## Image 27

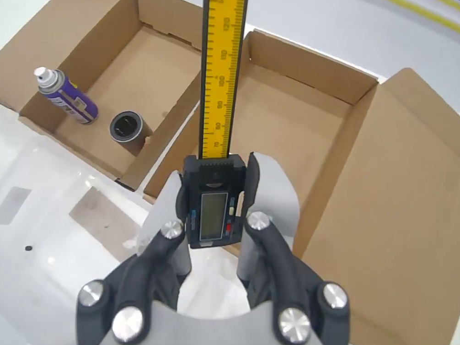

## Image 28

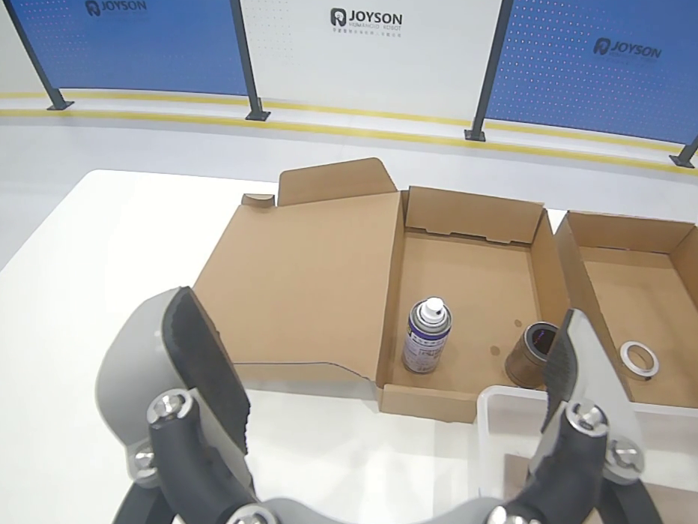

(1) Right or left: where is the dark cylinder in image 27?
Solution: left
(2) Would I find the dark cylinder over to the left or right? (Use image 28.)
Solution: right
